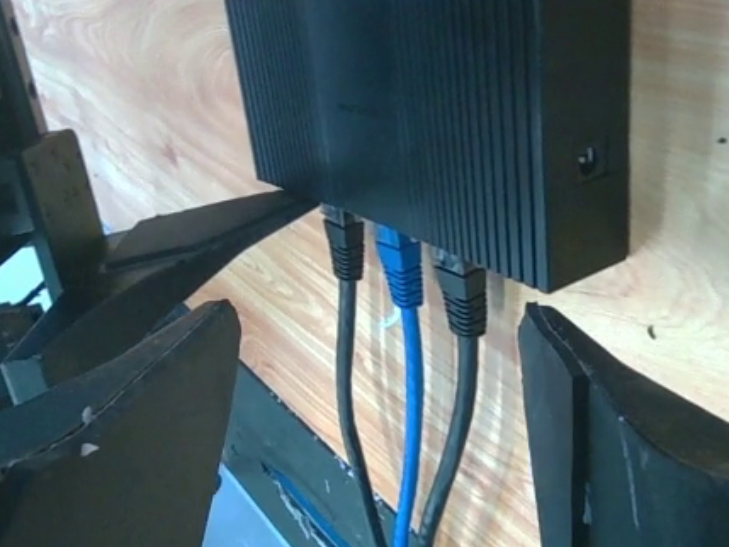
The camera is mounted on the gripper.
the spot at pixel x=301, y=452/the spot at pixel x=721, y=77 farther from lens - the spot at pixel x=301, y=452
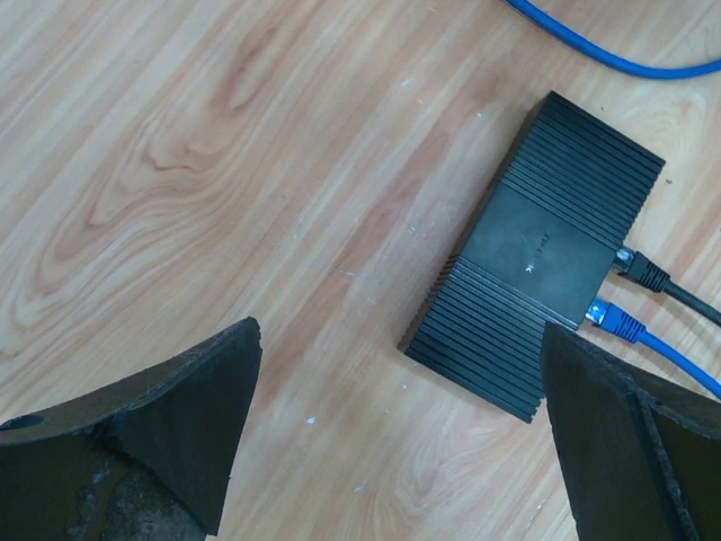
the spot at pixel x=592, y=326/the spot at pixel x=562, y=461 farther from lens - the spot at pixel x=592, y=326
